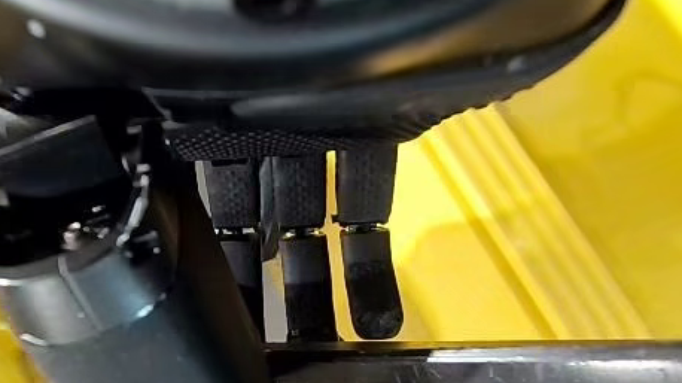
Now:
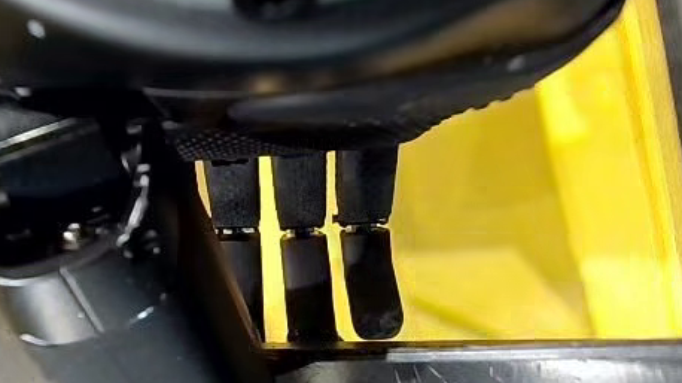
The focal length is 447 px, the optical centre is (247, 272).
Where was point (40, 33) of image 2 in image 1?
on the gripper
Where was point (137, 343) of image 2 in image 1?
on the gripper
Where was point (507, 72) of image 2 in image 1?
on the gripper
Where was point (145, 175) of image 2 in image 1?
on the gripper
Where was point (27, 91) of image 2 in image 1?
on the gripper
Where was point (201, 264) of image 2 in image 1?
on the gripper
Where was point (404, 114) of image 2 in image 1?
on the gripper
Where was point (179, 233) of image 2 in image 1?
on the gripper
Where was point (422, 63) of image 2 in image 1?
on the gripper
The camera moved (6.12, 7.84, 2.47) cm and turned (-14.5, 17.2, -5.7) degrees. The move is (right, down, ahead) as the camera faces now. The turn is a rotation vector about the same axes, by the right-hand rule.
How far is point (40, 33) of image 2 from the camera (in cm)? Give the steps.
Match in image 1: it moves with the camera, so can't triangulate
Depth ≈ 4.4 cm
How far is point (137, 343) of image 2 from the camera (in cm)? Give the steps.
Match in image 1: it moves with the camera, so can't triangulate
Depth ≈ 6.1 cm
